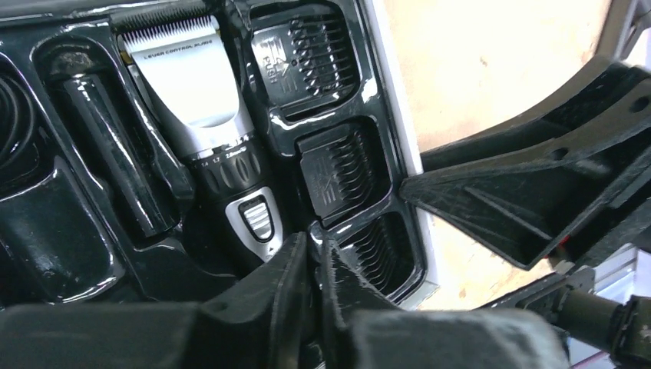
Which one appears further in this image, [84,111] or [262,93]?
[262,93]

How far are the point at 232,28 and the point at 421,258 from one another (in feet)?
0.57

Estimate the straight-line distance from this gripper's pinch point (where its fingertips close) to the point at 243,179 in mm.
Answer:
43

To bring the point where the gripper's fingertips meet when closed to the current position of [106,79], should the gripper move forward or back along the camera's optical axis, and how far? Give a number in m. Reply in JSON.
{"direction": "back", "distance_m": 0.020}

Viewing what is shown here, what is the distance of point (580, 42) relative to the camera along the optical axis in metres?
0.41

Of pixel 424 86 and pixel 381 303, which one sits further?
pixel 424 86

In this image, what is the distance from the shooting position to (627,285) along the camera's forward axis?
0.58 m

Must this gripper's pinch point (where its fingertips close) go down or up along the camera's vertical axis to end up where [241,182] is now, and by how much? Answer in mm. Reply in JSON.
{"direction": "up", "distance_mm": 27}

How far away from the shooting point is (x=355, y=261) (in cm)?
19.5

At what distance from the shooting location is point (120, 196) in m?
0.14

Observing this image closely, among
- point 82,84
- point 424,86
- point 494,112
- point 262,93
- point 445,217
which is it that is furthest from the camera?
point 494,112

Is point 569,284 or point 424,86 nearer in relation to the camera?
point 424,86

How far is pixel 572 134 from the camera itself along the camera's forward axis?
0.15m

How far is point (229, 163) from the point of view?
151 mm

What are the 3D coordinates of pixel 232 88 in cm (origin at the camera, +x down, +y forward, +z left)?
(-4.5, 14.9, 4.5)

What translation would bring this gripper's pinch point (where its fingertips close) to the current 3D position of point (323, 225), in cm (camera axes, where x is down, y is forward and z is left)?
(-0.4, 2.9, -0.4)

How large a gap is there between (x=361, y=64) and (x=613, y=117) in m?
0.12

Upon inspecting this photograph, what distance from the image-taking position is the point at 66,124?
0.12 m

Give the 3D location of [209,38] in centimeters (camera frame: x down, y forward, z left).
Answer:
(-6.5, 14.3, 5.3)

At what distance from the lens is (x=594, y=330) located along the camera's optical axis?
1.270 feet

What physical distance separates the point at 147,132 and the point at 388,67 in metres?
0.12

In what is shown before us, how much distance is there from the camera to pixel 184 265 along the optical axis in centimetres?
15.0

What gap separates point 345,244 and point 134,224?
0.348 ft

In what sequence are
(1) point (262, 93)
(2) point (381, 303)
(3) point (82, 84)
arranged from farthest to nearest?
(1) point (262, 93) > (3) point (82, 84) > (2) point (381, 303)

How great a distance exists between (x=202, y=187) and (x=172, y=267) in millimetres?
38

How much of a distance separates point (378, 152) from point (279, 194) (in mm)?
61

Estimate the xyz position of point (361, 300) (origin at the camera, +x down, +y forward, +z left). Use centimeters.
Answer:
(2.6, 7.6, -0.7)
